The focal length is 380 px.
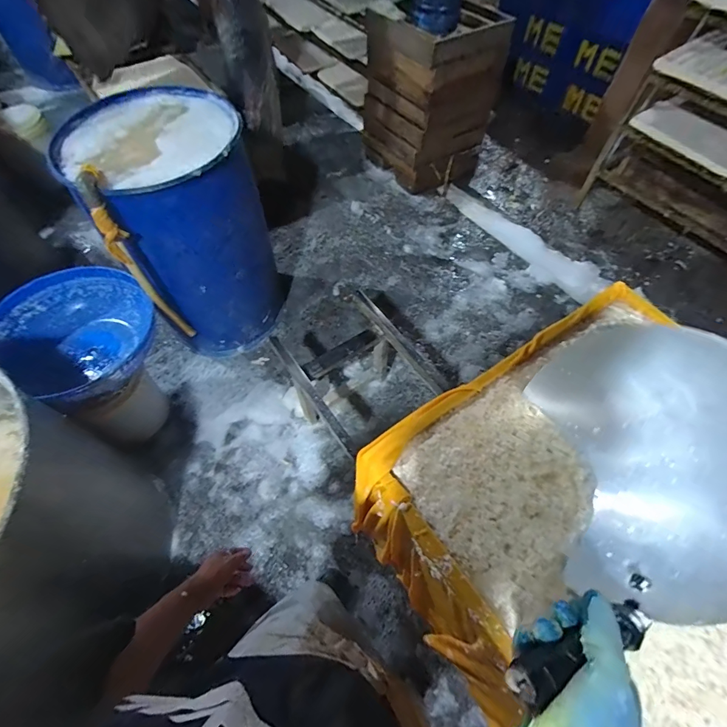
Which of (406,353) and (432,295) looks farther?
(432,295)

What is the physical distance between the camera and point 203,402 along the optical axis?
5.594ft

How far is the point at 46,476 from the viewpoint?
34.62 inches

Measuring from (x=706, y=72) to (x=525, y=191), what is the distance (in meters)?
0.94

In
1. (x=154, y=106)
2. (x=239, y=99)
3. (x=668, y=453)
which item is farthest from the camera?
(x=239, y=99)

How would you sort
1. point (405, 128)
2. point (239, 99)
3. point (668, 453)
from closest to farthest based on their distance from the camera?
1. point (668, 453)
2. point (239, 99)
3. point (405, 128)

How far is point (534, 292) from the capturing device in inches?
79.56

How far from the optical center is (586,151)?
91.44 inches

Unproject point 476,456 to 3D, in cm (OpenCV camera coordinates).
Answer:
(15.5, 12.7, 52.4)

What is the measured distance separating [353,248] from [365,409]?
39.59 inches

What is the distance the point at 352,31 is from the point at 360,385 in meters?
2.14

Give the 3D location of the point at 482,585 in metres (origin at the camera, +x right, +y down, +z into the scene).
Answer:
(0.140, 0.261, 0.452)

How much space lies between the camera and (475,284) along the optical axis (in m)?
2.00

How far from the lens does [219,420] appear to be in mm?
1654

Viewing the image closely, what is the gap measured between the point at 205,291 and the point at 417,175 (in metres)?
1.49

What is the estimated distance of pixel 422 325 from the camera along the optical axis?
1881 millimetres

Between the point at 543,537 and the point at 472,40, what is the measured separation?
7.257 ft

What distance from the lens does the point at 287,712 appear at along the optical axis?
0.35 m

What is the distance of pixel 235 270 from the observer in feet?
4.98

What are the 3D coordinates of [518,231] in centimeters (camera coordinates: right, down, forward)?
(91.4, -77.8, 225.9)

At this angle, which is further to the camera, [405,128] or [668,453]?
[405,128]

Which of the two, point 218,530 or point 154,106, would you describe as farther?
point 218,530

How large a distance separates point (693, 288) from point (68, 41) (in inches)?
133.72
